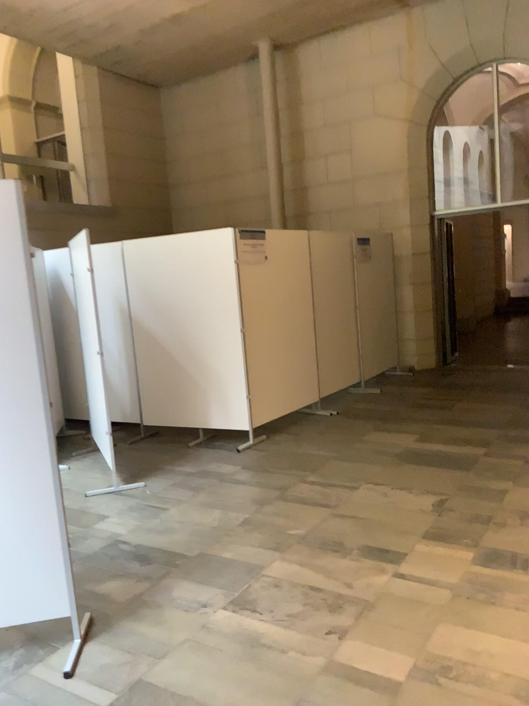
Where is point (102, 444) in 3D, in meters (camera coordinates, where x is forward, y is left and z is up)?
(4.25, 1.19, -0.67)

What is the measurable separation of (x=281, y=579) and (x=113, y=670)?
894mm

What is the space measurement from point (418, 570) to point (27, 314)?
2.15 metres

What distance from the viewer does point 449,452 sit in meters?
4.55

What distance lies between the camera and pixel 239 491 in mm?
4145

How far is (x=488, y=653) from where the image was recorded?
87.8 inches

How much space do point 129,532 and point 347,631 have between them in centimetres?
164

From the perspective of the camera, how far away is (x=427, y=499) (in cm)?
370

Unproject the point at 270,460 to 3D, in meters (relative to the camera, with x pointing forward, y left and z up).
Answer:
(4.79, -0.04, -0.89)

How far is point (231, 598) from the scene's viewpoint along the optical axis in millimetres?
2734

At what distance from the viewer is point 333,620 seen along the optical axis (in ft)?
8.20

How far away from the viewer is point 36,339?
234 cm

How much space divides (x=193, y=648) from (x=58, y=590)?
0.62m

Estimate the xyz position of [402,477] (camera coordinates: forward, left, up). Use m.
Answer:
(4.12, -0.96, -0.89)

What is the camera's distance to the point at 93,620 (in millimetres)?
2639

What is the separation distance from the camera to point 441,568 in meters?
2.86
